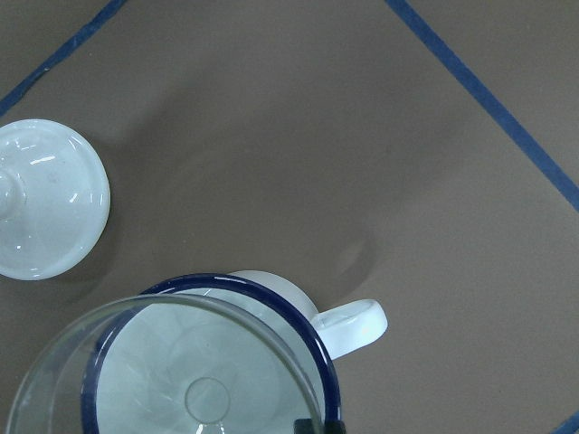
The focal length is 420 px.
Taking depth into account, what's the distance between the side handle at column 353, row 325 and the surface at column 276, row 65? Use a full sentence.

The surface at column 276, row 65 lies at a distance from the side handle at column 353, row 325 of about 17.5 centimetres.

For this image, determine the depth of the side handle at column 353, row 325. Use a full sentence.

The side handle at column 353, row 325 lies at roughly 19.9 centimetres from the camera.

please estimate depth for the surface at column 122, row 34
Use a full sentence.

From the look of it, the surface at column 122, row 34 is 29.1 centimetres from the camera.

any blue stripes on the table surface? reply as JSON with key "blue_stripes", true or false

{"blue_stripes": true}

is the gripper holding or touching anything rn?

It looks to be gripping the rim of a clear, round-edged object.

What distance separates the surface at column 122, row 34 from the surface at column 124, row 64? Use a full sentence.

Between the surface at column 122, row 34 and the surface at column 124, row 64, the distance is 2.1 centimetres.

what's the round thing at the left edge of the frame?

white lid with a knob

